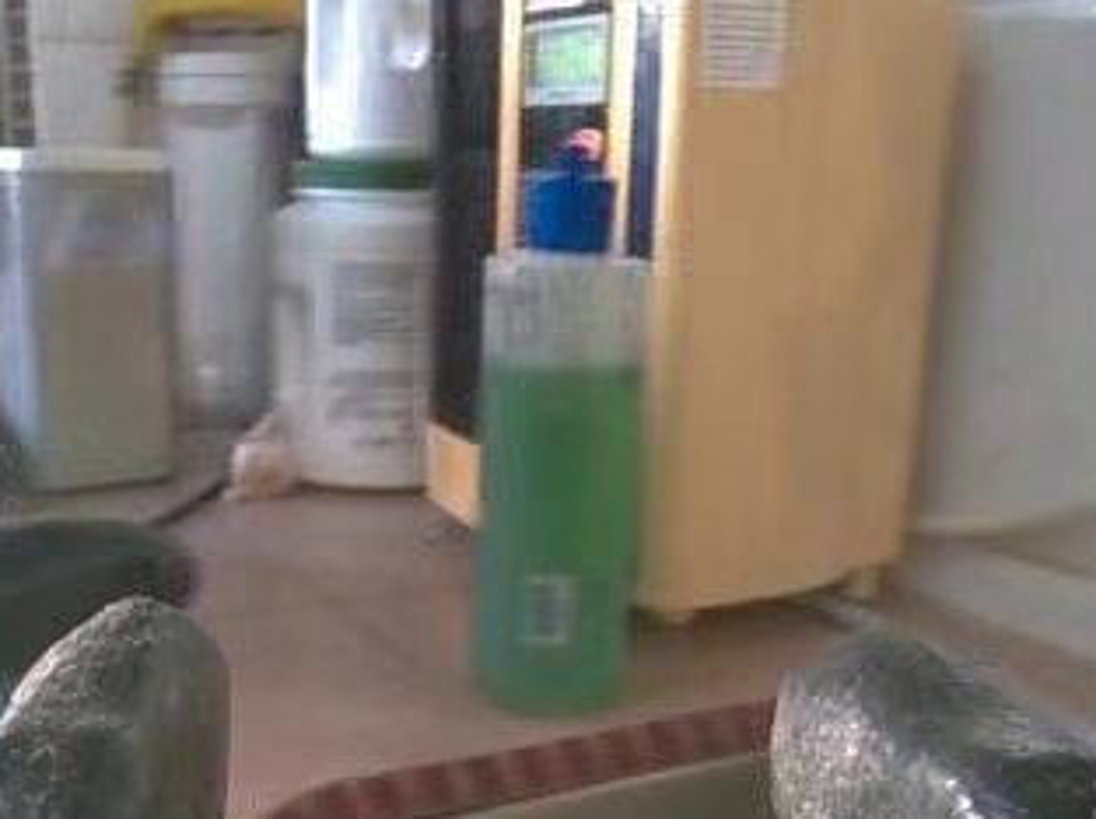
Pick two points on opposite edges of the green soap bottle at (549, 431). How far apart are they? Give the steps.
Actual size ≈ 5.7 cm
Opposite edges: (480, 429), (638, 434)
Size in the image = √((638 − 480)² + (434 − 429)²) = 158 px
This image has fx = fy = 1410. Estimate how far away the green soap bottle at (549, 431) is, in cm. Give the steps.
Depth = focal length × actual size ÷ size in the image = 1410 × 5.7 ÷ 158 = 50.9 cm
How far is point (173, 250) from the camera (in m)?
0.86
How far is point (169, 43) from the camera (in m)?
1.01
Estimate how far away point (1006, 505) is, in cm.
63.1
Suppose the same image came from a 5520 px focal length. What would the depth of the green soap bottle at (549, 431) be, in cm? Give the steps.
Depth = focal length × actual size ÷ size in the image = 5520 × 5.7 ÷ 158 = 199.1 cm
